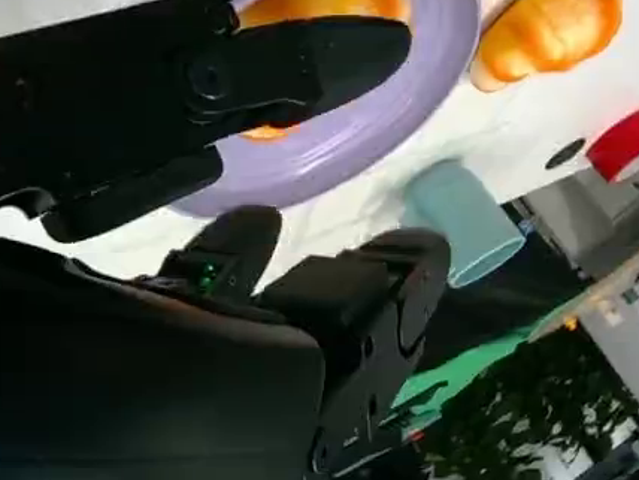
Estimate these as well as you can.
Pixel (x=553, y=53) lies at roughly 0.35 m from the camera.
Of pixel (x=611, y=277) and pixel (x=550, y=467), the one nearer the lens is pixel (x=611, y=277).
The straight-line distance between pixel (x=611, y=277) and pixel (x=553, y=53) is 1.76 m.
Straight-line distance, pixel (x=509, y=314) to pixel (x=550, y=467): 3.82 m.
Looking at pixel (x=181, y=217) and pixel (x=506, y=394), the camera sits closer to pixel (x=181, y=217).
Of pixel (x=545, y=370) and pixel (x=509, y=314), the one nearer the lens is pixel (x=509, y=314).
